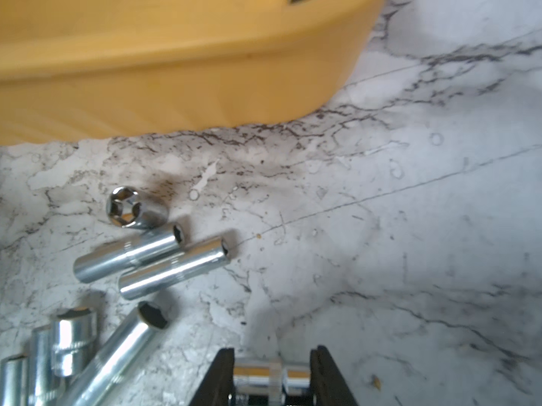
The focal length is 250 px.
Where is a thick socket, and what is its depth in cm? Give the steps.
Location: (133, 252)
Opposite edges: (73, 271), (183, 235)
Apparent span = sqrt((183 - 73)^2 + (271 - 235)^2) = 116 px
Actual span: about 5.2 cm
Distance from the camera = focal length * actual span / apparent span = 250 * 5.2 / 116 = 11.2 cm
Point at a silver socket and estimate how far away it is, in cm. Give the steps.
Location: (206, 255)
Opposite edges: (119, 289), (227, 248)
Apparent span = sqrt((227 - 119)^2 + (289 - 248)^2) = 116 px
Actual span: about 5.0 cm
Distance from the camera = focal length * actual span / apparent span = 250 * 5.0 / 116 = 10.8 cm
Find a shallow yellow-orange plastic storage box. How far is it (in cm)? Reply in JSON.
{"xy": [37, 71], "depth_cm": 6.2}
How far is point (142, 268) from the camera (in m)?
0.111
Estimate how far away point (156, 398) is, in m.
0.111
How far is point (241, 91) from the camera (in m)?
0.084
